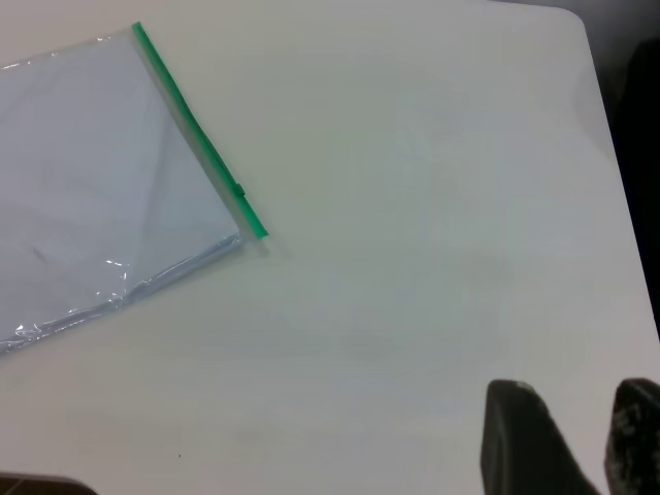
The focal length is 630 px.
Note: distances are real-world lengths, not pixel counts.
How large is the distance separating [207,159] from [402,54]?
0.807 ft

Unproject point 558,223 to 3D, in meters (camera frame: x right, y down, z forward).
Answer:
(0.211, -0.027, 0.568)

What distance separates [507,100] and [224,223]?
319 millimetres

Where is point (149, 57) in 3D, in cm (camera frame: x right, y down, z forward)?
(-17.8, -19.9, 64.2)

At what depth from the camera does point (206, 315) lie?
1.644 ft

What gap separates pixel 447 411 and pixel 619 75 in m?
0.568

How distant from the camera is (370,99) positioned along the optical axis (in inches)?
24.98

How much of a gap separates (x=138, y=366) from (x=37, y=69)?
1.108 ft

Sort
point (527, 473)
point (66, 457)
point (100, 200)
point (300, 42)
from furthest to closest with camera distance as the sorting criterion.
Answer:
point (300, 42)
point (100, 200)
point (66, 457)
point (527, 473)

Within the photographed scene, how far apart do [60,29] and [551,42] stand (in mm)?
524

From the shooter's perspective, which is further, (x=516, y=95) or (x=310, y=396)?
(x=516, y=95)

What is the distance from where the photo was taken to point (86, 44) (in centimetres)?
64.7

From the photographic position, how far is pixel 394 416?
468 millimetres

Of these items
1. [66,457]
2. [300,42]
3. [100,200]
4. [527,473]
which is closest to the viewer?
[527,473]

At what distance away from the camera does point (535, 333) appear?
0.510 meters

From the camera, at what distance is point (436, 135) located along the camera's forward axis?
0.614 meters

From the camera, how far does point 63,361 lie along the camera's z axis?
47.4 centimetres

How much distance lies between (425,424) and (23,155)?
41.9 cm

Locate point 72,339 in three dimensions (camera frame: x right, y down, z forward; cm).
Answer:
(-19.2, 6.7, 48.4)

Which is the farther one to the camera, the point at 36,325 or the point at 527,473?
the point at 36,325

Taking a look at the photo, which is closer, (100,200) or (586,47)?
(100,200)

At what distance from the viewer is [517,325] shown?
1.683ft

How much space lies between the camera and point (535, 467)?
0.093 m
